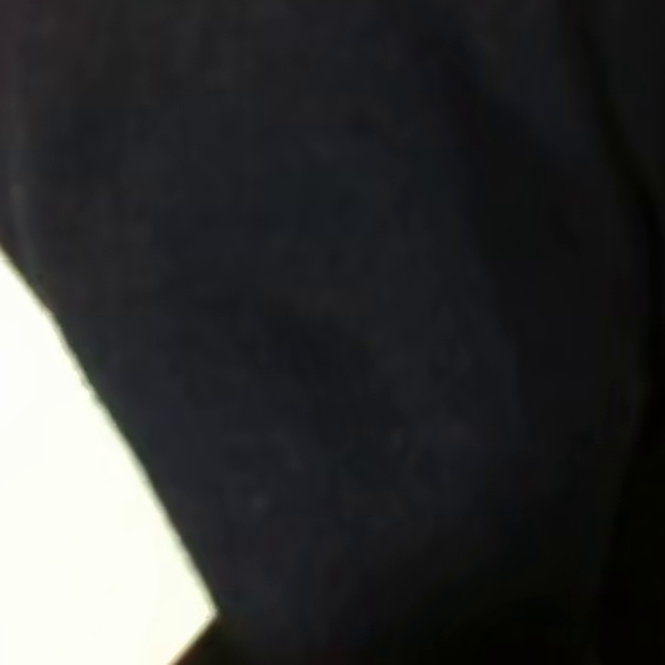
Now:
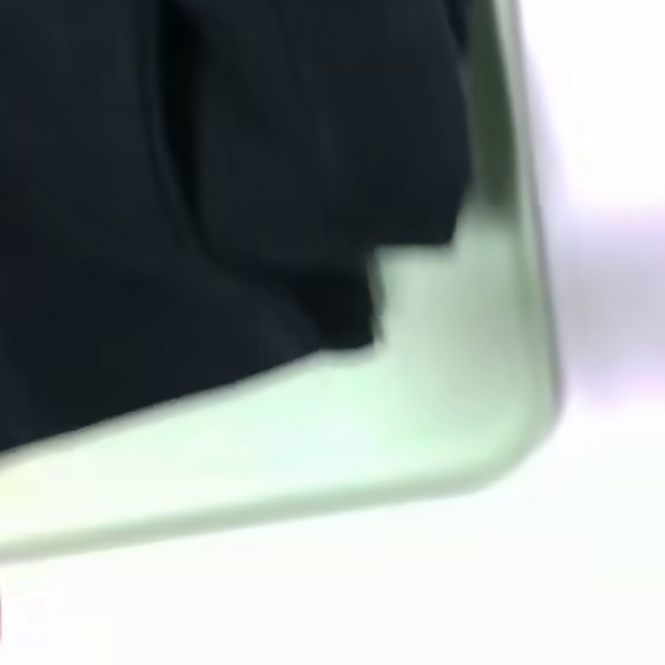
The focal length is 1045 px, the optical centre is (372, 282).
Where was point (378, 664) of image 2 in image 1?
out of view
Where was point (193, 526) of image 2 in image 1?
out of view
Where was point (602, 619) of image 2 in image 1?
out of view
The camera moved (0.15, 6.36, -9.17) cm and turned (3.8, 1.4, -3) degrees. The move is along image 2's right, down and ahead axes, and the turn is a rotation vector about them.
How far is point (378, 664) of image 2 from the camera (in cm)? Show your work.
In image 1: out of view, so can't triangulate
Estimated depth: about 36.6 cm
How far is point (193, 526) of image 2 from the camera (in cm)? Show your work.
In image 1: out of view, so can't triangulate
Estimated depth: about 34.9 cm
